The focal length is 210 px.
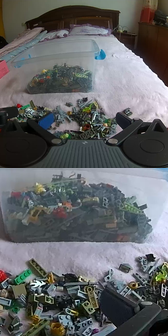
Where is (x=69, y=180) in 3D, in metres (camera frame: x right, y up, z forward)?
(-0.015, 0.086, 0.250)

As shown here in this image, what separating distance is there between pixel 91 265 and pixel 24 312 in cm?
11.6

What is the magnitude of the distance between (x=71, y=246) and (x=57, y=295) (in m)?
0.089

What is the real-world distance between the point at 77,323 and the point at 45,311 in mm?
40

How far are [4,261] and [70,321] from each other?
0.407ft

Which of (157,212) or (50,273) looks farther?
(157,212)

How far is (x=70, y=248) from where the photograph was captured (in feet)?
1.046

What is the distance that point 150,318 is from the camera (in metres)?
0.088

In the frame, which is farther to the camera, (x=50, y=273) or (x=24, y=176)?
(x=50, y=273)

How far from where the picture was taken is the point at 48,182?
0.248 meters

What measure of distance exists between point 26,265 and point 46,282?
4.2 cm

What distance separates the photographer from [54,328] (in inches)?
8.67

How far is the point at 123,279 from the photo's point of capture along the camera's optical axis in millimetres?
297

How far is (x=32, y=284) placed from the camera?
10.20 inches

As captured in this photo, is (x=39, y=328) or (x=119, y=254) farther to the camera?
(x=119, y=254)

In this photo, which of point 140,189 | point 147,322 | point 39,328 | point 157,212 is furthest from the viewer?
point 157,212

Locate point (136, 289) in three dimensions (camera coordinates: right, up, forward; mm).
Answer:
(72, -50, 285)

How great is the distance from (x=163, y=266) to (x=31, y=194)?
219 mm

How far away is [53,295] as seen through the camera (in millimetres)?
257

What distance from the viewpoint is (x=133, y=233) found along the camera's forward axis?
333mm

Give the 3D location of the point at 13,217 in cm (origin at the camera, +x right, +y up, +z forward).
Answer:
(-9.4, 4.7, 27.7)

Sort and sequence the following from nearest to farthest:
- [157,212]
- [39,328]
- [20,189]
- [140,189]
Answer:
[39,328], [20,189], [140,189], [157,212]

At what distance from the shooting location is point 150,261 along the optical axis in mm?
326
